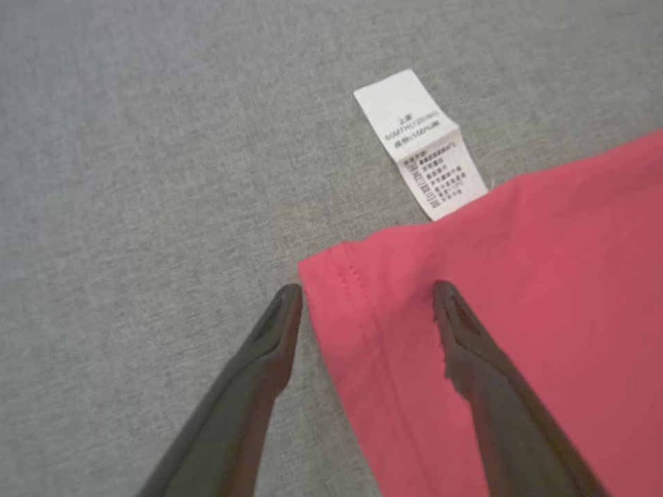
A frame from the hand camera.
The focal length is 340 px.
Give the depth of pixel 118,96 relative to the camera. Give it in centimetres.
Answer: 13.3 centimetres
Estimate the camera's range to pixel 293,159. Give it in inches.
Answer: 4.9 inches
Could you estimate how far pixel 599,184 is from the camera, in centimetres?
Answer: 11.6 centimetres
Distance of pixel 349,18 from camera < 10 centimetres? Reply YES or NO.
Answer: NO
